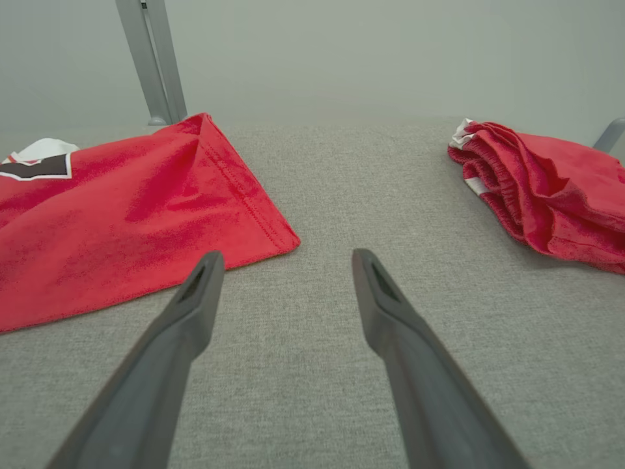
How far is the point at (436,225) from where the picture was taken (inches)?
10.2 in
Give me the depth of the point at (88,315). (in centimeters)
17.6 cm
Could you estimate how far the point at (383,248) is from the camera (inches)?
9.3 in
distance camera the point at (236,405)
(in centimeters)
15.8 cm
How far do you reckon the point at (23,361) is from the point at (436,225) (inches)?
11.2 in
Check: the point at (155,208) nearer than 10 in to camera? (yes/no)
yes
